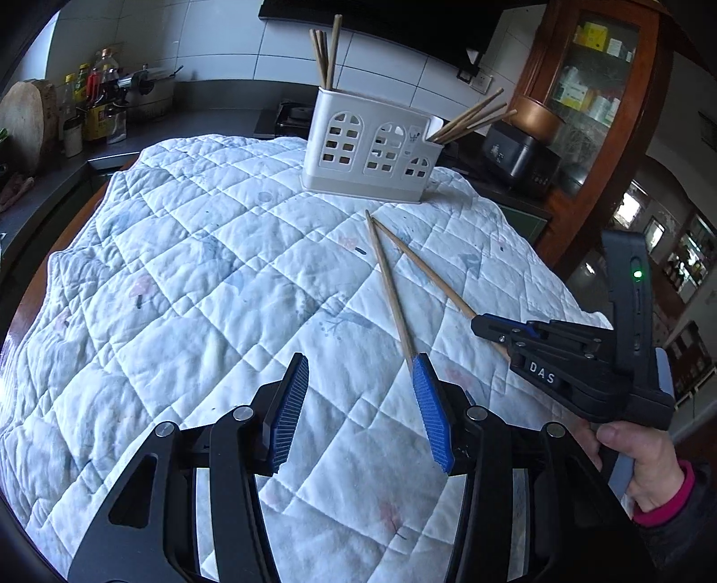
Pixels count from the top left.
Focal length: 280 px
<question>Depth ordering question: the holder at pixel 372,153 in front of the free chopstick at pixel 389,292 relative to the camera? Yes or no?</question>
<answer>No.</answer>
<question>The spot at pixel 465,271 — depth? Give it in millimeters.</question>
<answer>It's 325 millimeters away.</answer>
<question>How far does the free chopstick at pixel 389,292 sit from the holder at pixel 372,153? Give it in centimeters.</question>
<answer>It comes to 20.8 centimeters.</answer>
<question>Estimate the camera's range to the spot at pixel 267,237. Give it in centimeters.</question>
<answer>Somewhere near 26.5 centimeters.</answer>
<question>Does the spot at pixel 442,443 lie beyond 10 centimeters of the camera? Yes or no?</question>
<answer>No.</answer>
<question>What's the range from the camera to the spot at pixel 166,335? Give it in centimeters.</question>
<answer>Close to 16.0 centimeters.</answer>
